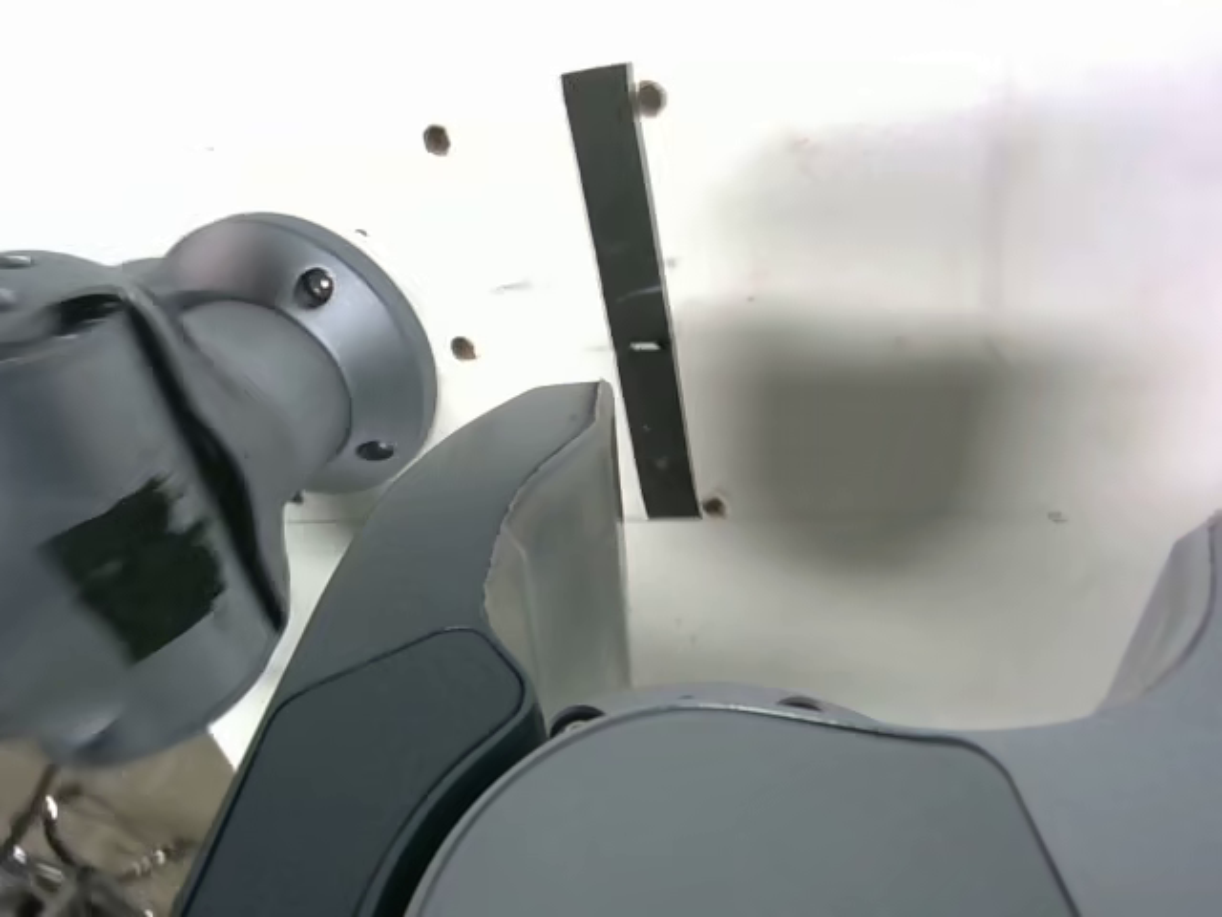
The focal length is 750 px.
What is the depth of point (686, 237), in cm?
21.8
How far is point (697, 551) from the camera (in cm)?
28.0
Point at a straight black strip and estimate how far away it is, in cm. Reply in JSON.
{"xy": [604, 125], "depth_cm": 20.6}
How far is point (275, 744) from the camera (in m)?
0.07
